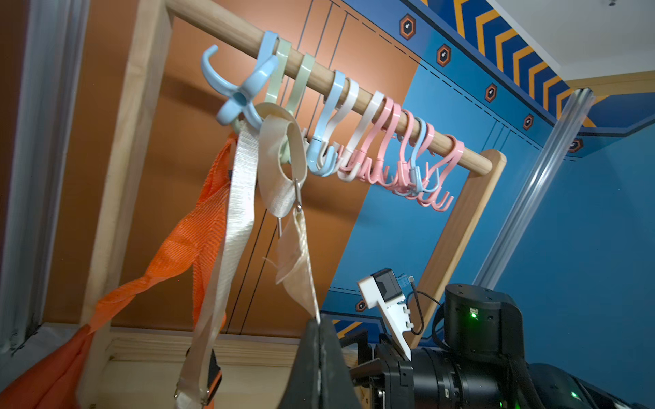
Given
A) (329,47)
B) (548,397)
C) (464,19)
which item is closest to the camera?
(548,397)

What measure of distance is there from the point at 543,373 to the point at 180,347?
1.854 ft

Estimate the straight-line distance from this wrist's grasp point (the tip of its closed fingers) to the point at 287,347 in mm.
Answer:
529

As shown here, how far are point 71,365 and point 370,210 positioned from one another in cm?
57.7

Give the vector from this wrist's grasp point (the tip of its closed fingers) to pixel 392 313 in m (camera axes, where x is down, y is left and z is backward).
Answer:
(0.076, -0.085, -0.178)

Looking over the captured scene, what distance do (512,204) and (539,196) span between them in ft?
0.243

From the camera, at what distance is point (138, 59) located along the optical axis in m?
0.222

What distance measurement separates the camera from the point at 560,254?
69.0 cm

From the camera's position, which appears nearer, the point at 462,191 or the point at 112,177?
the point at 112,177

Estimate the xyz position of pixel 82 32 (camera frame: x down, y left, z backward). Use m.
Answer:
(-0.248, 0.373, -0.358)

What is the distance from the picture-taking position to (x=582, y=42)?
73.35 inches

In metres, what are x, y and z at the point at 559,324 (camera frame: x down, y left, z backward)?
(0.331, -0.685, -0.655)

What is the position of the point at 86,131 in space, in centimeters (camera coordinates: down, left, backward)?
(-11.2, 40.3, -39.5)

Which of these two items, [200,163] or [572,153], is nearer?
[200,163]

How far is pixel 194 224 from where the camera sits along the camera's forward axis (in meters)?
0.262

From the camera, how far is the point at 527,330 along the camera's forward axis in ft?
2.343

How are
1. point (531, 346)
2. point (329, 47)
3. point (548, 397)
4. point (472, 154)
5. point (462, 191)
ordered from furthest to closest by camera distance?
point (531, 346)
point (329, 47)
point (462, 191)
point (472, 154)
point (548, 397)

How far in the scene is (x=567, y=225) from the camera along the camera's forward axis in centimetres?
69.0

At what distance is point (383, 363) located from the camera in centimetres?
22.6

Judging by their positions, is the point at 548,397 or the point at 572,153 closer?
the point at 548,397

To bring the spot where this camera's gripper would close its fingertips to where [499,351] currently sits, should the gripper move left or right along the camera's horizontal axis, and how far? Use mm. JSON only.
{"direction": "right", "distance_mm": 186}

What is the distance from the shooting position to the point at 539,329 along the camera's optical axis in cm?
69.1

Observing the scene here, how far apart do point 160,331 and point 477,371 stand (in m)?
0.615

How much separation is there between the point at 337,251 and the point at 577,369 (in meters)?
0.696

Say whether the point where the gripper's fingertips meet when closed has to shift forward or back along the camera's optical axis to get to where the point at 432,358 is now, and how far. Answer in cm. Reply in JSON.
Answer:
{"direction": "forward", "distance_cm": 16.6}

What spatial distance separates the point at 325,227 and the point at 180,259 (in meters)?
0.369

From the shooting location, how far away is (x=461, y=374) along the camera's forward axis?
244 millimetres
